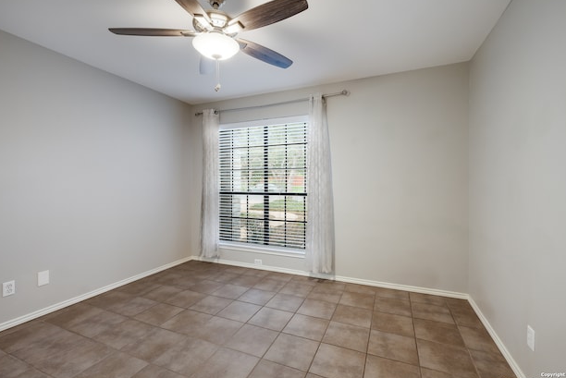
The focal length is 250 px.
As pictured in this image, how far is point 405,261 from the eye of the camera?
294cm

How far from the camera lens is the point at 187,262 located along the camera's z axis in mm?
4048

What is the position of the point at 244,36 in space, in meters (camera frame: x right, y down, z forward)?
(-0.34, -1.37, 2.21)

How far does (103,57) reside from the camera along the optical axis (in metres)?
2.58

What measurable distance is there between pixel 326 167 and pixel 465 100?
1659mm

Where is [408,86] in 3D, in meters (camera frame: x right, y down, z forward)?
(1.46, -1.20, 2.87)

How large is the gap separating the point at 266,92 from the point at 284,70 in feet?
2.64

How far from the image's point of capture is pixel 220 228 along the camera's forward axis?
413 centimetres

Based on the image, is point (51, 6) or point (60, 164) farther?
point (60, 164)

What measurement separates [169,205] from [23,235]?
1655 mm

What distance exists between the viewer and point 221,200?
4.12 m

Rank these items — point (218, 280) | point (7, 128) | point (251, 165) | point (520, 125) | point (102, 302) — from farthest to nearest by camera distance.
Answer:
point (251, 165), point (218, 280), point (102, 302), point (7, 128), point (520, 125)

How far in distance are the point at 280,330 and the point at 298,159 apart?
2.16 m

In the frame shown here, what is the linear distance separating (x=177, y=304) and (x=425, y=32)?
3.54m

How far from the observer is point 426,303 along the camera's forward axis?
2628 mm

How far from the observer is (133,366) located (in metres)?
1.75

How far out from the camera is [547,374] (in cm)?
135

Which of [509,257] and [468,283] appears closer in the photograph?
[509,257]

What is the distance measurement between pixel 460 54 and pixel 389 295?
8.74 ft

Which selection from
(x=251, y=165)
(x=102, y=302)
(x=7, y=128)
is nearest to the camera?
(x=7, y=128)

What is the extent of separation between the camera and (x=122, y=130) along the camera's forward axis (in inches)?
123

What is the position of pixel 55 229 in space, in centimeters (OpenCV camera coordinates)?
(-229, 41, 251)

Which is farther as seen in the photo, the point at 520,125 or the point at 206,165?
the point at 206,165
